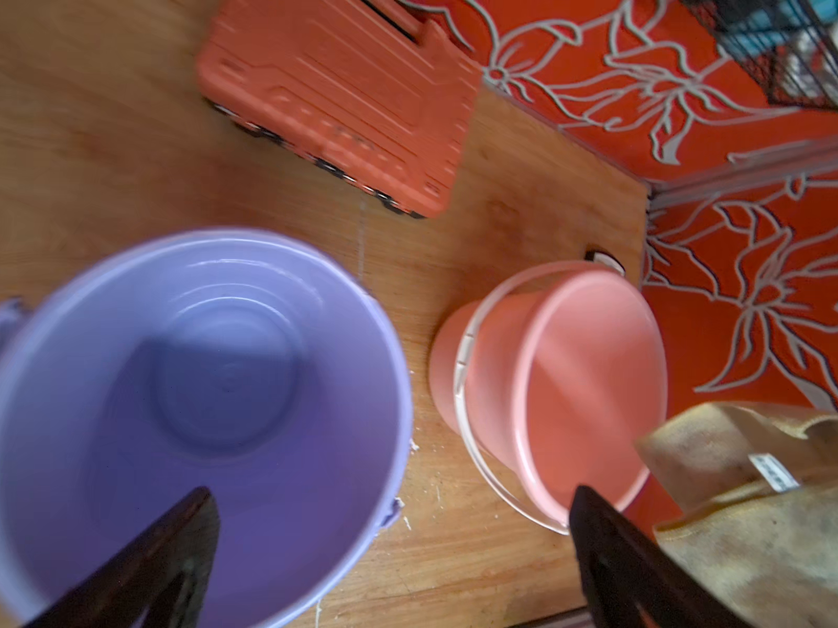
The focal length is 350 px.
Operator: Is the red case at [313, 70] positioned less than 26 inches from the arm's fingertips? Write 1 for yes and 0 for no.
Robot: 1
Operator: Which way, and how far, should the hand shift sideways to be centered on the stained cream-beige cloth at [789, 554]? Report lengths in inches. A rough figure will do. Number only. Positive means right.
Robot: +10
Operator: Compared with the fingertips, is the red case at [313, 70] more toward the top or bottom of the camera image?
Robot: top
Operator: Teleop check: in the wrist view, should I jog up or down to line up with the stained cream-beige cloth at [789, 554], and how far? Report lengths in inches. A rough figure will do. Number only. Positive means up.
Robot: -6
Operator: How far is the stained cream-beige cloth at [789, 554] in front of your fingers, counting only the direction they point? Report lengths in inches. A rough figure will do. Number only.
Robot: 3
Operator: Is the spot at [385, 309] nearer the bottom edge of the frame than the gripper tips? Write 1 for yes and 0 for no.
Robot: 0
